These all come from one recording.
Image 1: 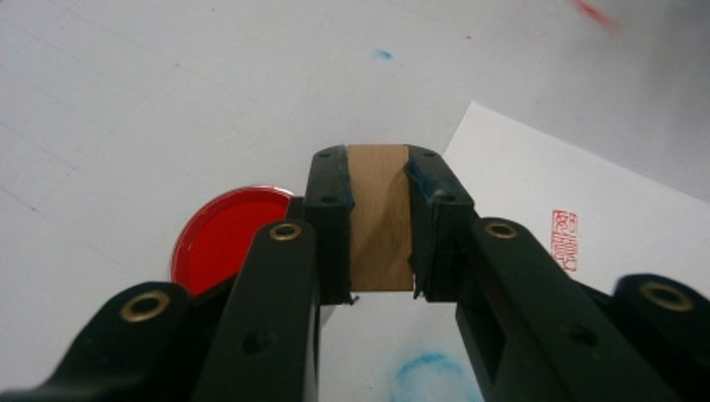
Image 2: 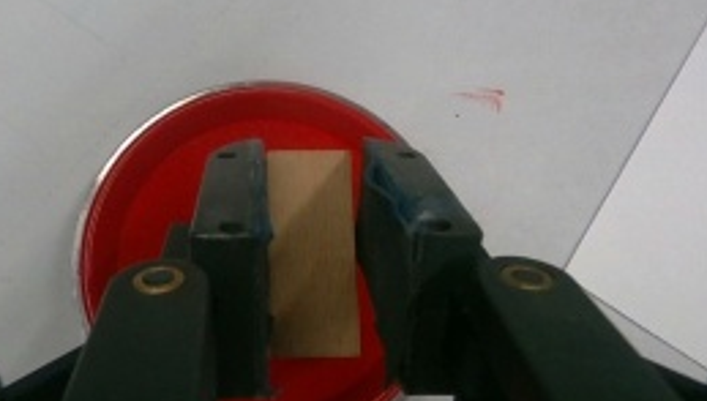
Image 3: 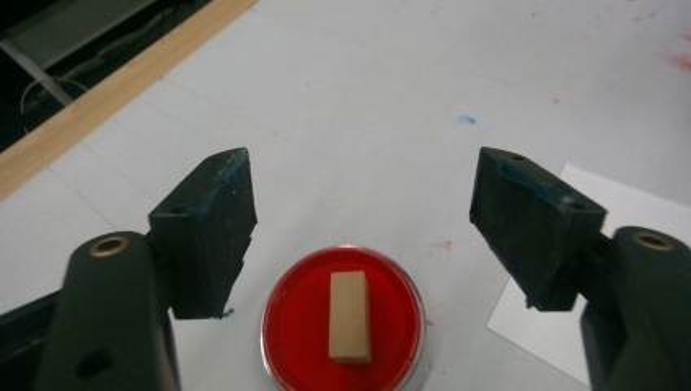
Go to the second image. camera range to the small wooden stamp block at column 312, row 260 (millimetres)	89
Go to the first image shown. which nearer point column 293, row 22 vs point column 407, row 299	point column 407, row 299
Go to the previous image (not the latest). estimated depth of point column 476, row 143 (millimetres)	149
